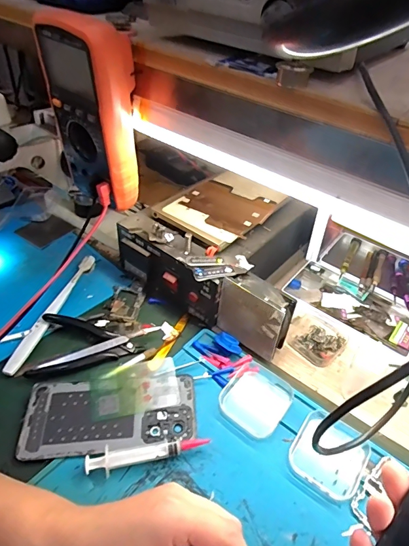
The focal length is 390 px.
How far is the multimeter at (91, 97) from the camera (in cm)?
38.6
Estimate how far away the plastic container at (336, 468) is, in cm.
35.9
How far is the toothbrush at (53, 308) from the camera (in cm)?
46.8
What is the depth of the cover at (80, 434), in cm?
37.5
